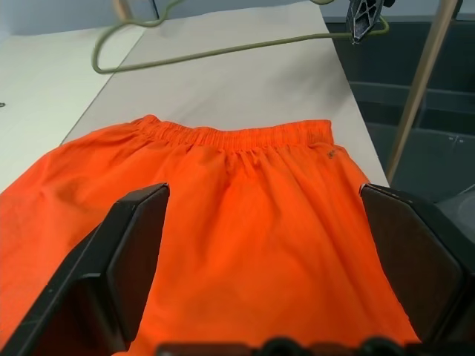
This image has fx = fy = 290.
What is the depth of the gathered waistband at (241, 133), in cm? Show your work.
True size ≈ 19.8 cm
Opposite edges: (143, 131), (331, 136)
Apparent size = sqrt((331 - 143)^2 + (136 - 131)^2) = 188 px
Depth = focal length * true size / apparent size = 290 * 19.8 / 188 = 30.5 cm
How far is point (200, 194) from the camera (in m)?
0.24
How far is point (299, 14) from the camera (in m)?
0.58
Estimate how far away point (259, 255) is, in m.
0.21
